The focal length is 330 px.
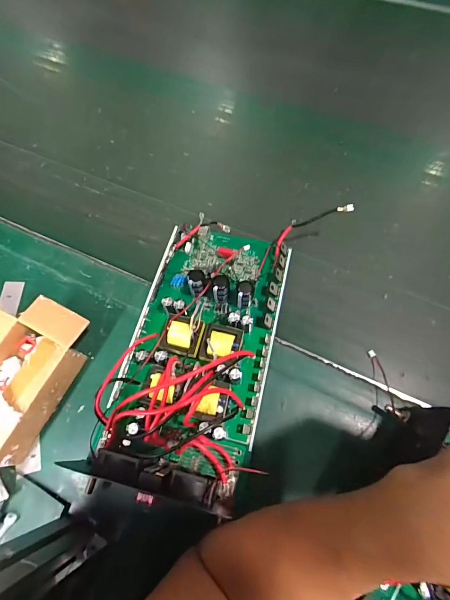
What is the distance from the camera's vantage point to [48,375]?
0.378 metres

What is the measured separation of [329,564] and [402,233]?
432 mm

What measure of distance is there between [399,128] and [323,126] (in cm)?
15.1

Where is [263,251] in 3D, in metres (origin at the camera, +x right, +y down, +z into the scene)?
(0.057, -0.071, 0.476)

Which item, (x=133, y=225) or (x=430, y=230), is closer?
(x=430, y=230)

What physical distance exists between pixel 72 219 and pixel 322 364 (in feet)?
1.475

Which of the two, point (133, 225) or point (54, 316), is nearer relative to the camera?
point (54, 316)

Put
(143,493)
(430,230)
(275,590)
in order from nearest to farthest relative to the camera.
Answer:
(275,590) → (143,493) → (430,230)

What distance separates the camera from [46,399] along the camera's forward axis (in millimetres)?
385

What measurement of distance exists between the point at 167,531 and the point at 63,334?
253 millimetres

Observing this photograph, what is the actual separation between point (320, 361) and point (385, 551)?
9.87 inches

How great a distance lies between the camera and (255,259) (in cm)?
47.7

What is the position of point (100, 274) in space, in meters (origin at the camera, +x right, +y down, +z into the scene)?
(-0.184, -0.038, 0.482)

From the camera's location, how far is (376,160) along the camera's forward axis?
0.550 m

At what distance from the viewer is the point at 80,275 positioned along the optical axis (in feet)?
1.577

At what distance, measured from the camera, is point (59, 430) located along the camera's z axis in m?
0.406

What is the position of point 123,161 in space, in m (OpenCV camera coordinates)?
(-0.180, -0.245, 0.576)

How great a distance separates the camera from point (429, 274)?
43.3 centimetres

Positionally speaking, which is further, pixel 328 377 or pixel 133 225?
pixel 133 225

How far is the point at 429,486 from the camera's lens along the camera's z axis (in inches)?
6.64

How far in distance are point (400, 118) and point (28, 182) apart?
0.634m

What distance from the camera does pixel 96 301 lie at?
463mm

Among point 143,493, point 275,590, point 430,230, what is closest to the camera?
point 275,590
